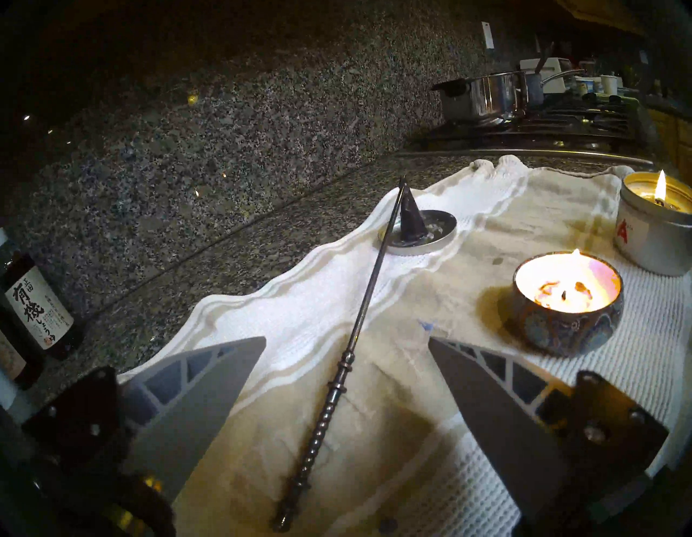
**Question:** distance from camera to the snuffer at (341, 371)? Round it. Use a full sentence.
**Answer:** The snuffer at (341, 371) is at a depth of 15 cm.

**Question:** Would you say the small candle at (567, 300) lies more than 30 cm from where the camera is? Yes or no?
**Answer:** no

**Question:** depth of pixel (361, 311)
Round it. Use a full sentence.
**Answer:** The photo places pixel (361, 311) at a depth of 19 cm.

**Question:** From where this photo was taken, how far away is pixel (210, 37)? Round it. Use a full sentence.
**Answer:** The estimated depth of pixel (210, 37) from the camera is 36 cm.

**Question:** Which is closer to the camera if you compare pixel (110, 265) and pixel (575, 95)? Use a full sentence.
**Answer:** From the camera's viewpoint, the closer of pixel (110, 265) and pixel (575, 95) is pixel (110, 265).

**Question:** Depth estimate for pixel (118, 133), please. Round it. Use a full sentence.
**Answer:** Measured from the camera, pixel (118, 133) is 33 cm away.

